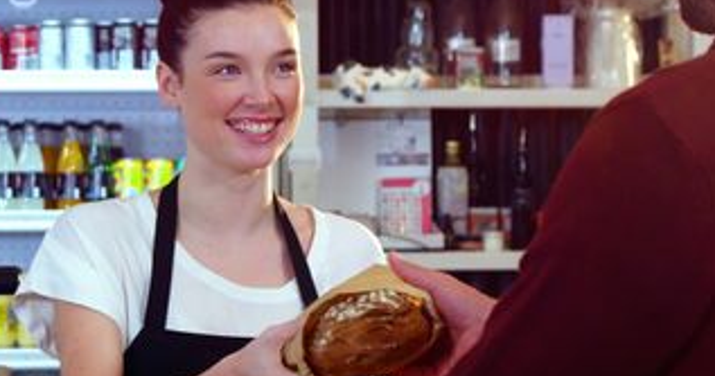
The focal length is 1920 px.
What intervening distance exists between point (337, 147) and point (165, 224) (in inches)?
118

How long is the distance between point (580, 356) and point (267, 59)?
1.37 meters

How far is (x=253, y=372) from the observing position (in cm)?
201

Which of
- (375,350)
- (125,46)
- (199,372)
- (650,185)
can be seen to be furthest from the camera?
(125,46)

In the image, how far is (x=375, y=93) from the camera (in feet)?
17.0

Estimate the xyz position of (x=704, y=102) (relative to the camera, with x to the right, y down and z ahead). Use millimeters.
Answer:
(231, -57, 1286)

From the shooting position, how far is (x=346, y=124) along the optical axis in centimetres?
558

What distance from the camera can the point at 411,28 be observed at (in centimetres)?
547

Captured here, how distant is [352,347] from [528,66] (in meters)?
4.11

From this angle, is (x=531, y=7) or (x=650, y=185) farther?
(x=531, y=7)

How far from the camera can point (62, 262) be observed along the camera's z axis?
8.10 ft

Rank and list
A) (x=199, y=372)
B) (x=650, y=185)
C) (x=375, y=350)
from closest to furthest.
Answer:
1. (x=650, y=185)
2. (x=375, y=350)
3. (x=199, y=372)

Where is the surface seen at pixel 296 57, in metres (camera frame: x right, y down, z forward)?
(-0.08, -0.18, 2.65)

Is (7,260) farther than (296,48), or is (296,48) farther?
(7,260)

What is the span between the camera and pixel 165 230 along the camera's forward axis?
2581 mm

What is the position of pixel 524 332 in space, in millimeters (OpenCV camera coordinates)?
(113, 98, 1309)

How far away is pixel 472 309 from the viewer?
1.77 meters

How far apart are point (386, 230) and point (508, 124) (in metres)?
0.67

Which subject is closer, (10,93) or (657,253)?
(657,253)

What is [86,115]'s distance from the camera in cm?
532

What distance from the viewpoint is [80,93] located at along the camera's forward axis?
5.33 meters

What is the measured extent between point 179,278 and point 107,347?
17 centimetres

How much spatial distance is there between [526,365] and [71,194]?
12.6ft
